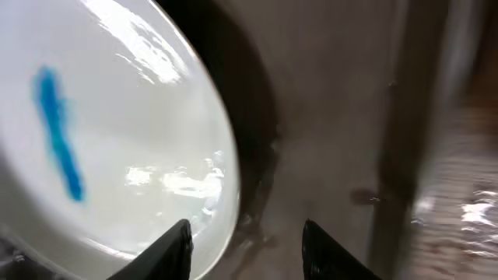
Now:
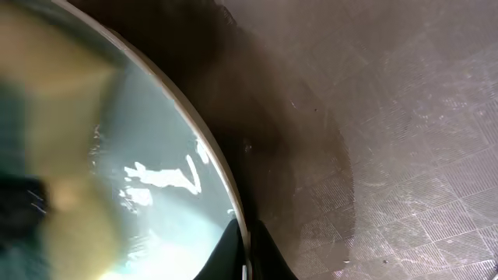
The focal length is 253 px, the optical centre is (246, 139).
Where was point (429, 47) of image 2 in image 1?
out of view
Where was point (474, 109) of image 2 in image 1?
out of view
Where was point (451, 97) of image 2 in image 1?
out of view
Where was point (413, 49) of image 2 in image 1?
out of view
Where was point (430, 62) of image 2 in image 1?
out of view
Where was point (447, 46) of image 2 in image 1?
out of view
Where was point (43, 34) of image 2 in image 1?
out of view
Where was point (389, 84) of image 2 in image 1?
out of view
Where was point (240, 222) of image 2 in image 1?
on the gripper
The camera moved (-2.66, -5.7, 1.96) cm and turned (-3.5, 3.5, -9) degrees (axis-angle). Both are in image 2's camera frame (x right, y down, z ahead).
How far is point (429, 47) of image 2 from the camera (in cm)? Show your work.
In image 1: out of view, so can't triangulate
Estimated depth ≈ 6.4 cm
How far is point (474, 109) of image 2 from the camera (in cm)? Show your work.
In image 1: out of view, so can't triangulate
Estimated depth ≈ 6.6 cm
